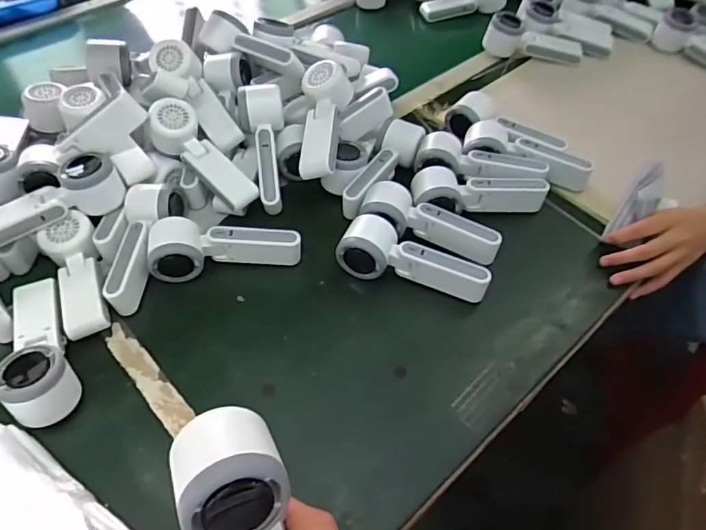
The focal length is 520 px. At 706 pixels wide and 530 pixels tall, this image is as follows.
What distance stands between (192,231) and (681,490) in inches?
26.17

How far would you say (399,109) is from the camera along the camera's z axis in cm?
79.6

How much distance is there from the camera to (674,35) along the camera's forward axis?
87.2cm

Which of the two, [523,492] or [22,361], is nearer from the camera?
[22,361]

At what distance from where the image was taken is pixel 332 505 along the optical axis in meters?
0.451

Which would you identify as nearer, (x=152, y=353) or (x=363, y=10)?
(x=152, y=353)

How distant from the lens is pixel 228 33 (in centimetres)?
71.7

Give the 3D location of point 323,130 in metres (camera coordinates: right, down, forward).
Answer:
(-0.036, -0.165, 0.638)

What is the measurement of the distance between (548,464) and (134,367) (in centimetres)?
92.5

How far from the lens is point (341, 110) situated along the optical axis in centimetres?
66.2

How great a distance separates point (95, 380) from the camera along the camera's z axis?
0.511 meters

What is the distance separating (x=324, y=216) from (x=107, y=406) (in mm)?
330

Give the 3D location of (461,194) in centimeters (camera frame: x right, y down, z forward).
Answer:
(13.2, -8.6, 63.7)

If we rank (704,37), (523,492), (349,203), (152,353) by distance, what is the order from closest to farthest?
1. (152,353)
2. (349,203)
3. (704,37)
4. (523,492)

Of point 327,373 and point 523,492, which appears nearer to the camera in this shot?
point 327,373

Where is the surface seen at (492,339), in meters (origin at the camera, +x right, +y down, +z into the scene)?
(0.147, 0.079, 0.547)

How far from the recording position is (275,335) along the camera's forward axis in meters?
0.554

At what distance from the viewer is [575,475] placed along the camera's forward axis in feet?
3.442

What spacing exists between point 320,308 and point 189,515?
1.069 feet

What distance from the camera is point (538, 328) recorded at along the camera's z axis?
0.553 meters

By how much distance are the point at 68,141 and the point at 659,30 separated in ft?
3.056

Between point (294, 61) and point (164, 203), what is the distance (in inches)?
9.82

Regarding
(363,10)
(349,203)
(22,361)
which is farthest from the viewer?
(363,10)
